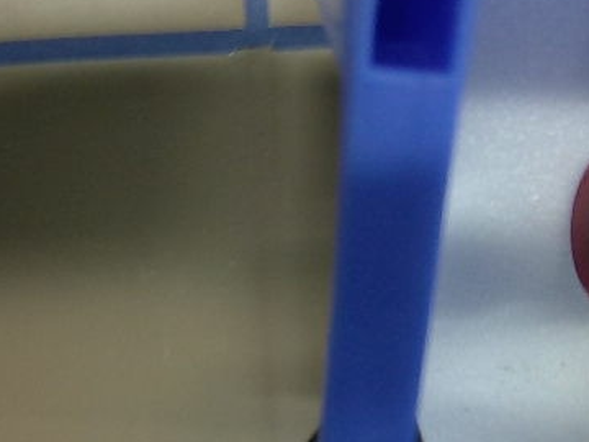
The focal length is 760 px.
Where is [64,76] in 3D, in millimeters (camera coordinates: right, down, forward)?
(-96, -61, 315)

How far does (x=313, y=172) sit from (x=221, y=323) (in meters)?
0.080

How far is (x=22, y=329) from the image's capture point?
0.340m

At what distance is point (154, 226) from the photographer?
33.1 centimetres

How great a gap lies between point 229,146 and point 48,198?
82mm

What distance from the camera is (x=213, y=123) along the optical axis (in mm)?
321

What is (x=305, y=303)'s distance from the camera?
33.9 cm

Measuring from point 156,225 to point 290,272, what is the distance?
0.063 metres

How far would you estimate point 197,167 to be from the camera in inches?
12.80

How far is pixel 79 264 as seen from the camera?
0.334m

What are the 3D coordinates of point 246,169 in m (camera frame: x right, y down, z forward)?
(-0.021, -0.022, 0.325)

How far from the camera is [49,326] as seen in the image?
340 mm

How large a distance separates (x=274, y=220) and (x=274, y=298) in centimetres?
3.6

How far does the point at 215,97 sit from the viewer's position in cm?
31.8

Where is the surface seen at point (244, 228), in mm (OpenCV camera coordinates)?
(-22, 3, 331)

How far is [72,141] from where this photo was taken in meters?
0.321

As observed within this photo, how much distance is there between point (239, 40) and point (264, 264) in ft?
0.319

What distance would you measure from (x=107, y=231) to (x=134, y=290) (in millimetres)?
29
